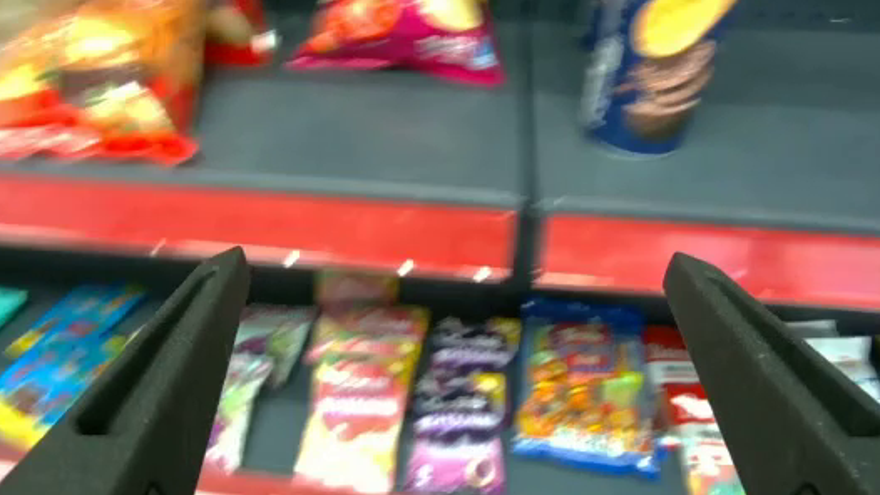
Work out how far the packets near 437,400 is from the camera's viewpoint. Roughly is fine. 68 cm.
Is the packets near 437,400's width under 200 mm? Yes.
